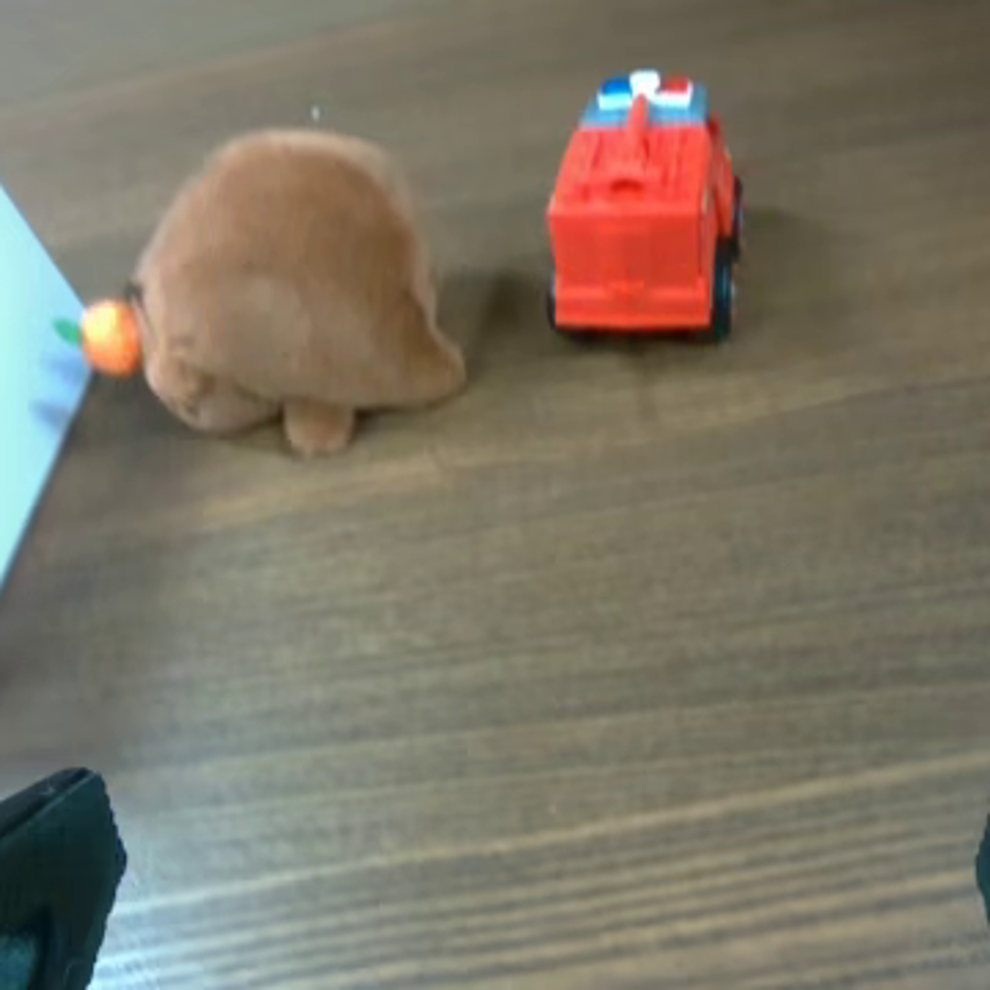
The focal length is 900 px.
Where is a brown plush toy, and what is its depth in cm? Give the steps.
Pixel: (270, 325)
Opposite edges: (199, 172), (334, 449)
Size in pixels = √((334 - 199)² + (449 - 172)²) = 308 px
Real size ≈ 9.7 cm
Depth = focal length × real size / size in pixels = 900 × 9.7 / 308 = 28.3 cm
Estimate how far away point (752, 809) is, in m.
0.213
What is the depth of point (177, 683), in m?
0.259
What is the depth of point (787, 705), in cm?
22.8
